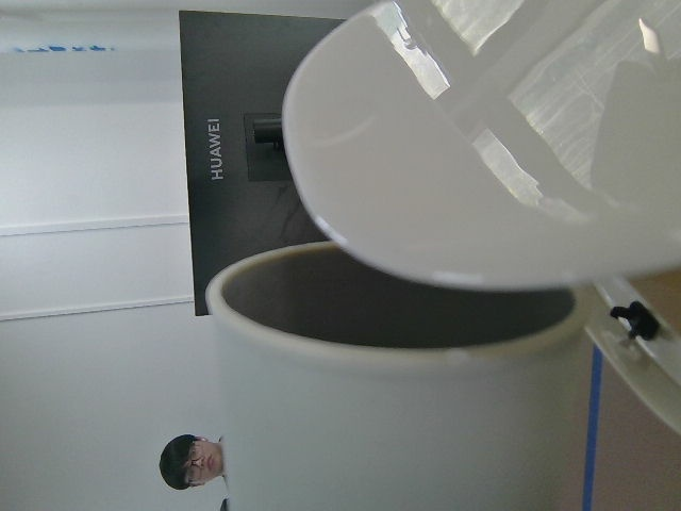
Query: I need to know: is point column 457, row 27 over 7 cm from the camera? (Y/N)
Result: Y.
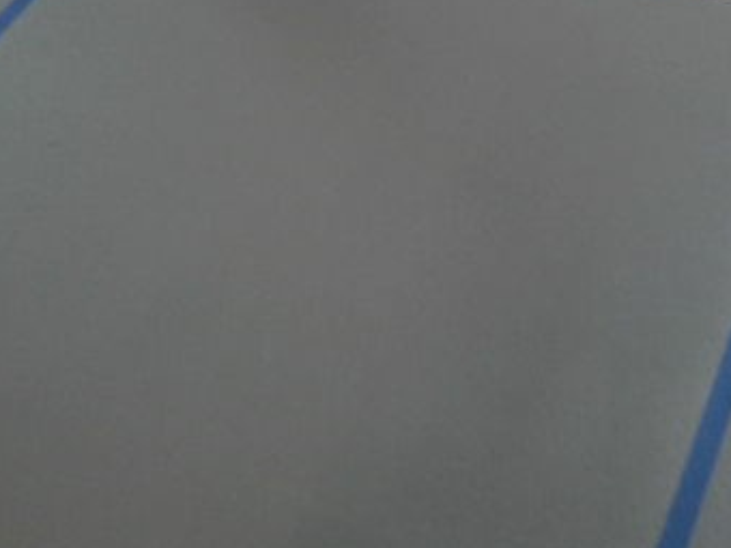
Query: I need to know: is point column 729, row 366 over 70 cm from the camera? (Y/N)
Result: N.
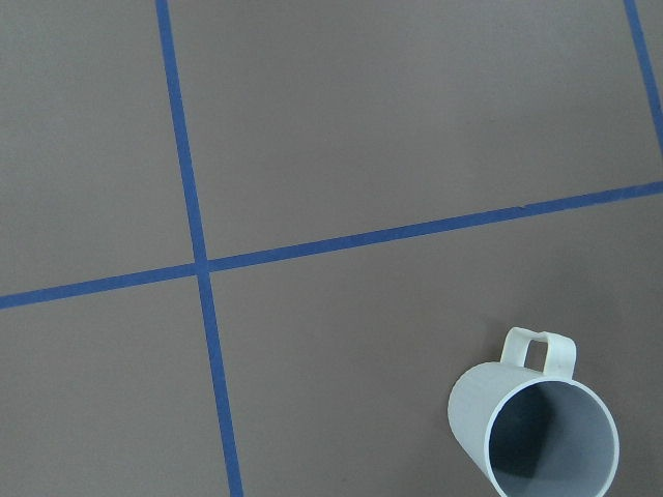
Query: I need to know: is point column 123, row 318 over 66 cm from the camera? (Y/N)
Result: N.
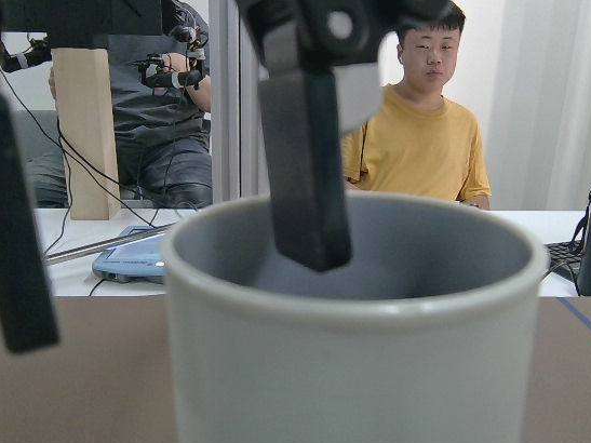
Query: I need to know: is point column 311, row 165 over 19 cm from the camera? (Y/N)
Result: N.
